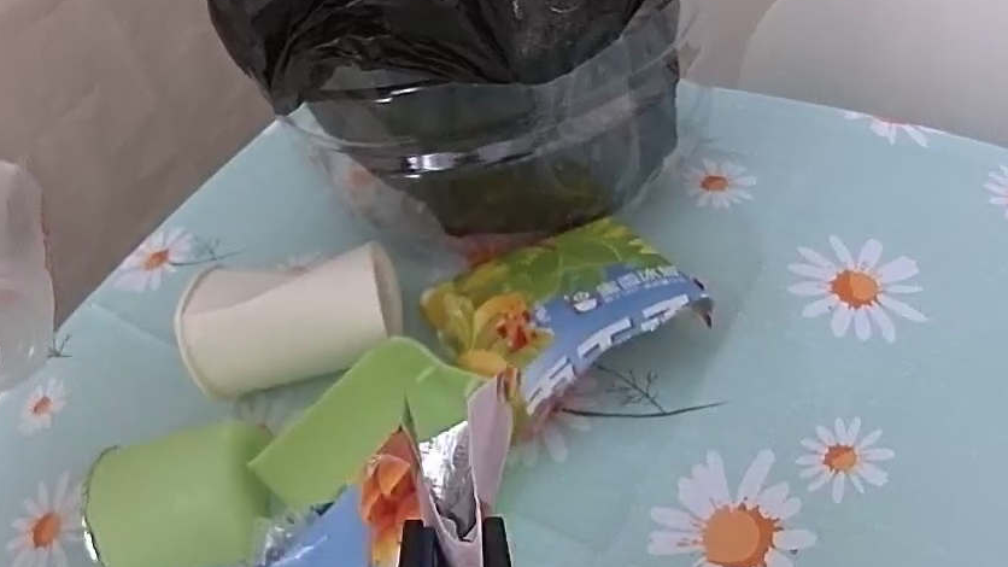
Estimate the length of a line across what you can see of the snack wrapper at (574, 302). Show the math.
Physical span ≈ 9.6 cm
Edge pixels: (461, 365), (662, 255)
Apparent span = √((662 − 461)² + (365 − 255)²) = 229 px
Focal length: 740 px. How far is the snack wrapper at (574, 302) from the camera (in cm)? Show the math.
Distance from the camera = focal length × physical span ÷ apparent span = 740 × 9.6 ÷ 229 = 31.0 cm
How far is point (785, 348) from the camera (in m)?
0.29
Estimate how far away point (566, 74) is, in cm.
27.2
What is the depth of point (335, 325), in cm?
32.1
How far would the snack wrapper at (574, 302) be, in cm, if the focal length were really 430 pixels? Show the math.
Distance from the camera = focal length × physical span ÷ apparent span = 430 × 9.6 ÷ 229 = 18.0 cm
